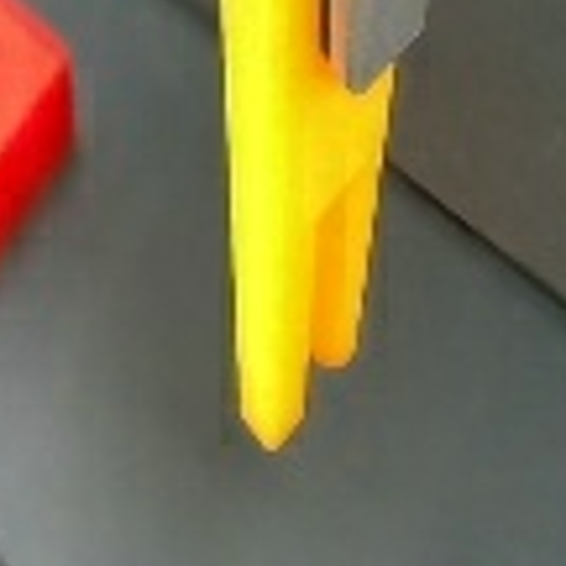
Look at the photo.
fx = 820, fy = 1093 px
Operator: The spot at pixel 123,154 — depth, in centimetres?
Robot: 37.2 cm
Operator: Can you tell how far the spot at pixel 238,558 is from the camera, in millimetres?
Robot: 332 mm
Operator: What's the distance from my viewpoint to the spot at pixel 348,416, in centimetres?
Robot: 35.8 cm
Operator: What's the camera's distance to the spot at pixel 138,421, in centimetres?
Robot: 33.9 cm
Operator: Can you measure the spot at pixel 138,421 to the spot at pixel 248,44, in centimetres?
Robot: 21.5 cm
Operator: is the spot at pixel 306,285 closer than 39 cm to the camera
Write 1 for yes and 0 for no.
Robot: 1
